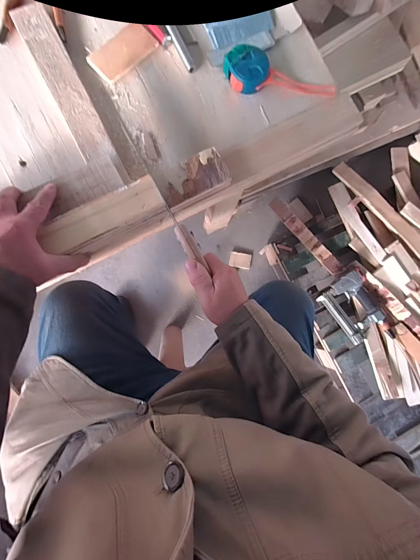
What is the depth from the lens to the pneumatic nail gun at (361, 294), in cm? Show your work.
Edge pixels: (341, 276), (382, 325)
True span across the view ~ 21.5 cm
Span in pixels = sqrt((382 - 341)**2 + (325 - 276)**2) = 64 px
Focal length ~ 260 px
Depth = focal length * true span / span in pixels = 260 * 21.5 / 64 = 87.3 cm
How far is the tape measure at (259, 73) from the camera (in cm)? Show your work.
Edge pixels: (230, 85), (335, 88)
True span across the view ~ 17.8 cm
Span in pixels = sqrt((335 - 230)**2 + (88 - 85)**2) = 105 px
Depth = focal length * true span / span in pixels = 260 * 17.8 / 105 = 44.1 cm
